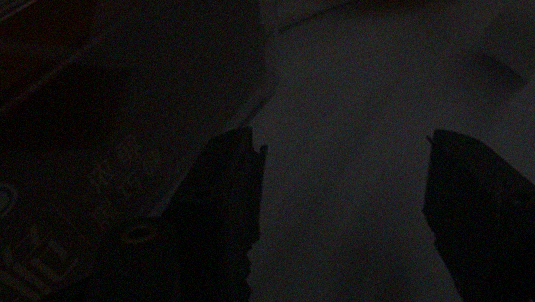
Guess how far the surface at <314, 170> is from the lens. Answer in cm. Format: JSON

{"value_cm": 13.6}

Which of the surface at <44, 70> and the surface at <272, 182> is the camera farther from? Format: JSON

{"value": "surface at <272, 182>"}

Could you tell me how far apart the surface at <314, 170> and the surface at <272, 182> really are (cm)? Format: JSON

{"value_cm": 1.4}

